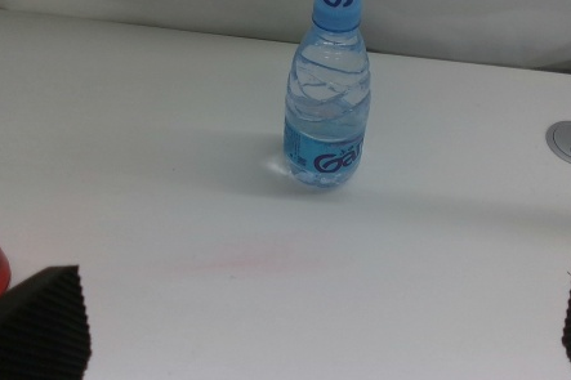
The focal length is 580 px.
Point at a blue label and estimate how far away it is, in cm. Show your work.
Position in the image: (322, 156)
Opposite edges: (284, 144), (359, 156)
Apparent size = √((359 − 284)² + (156 − 144)²) = 76 px
True size ≈ 6.1 cm
Distance = focal length × true size ÷ apparent size = 580 × 6.1 ÷ 76 = 46.6 cm
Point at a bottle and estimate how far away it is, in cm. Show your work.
Position in the image: (328, 85)
Opposite edges: (287, 84), (369, 90)
Apparent size = √((369 − 287)² + (90 − 84)²) = 82 px
True size ≈ 6.2 cm
Distance = focal length × true size ÷ apparent size = 580 × 6.2 ÷ 82 = 43.9 cm
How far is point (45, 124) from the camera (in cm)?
50.3
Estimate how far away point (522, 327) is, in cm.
41.2
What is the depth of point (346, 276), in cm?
42.8
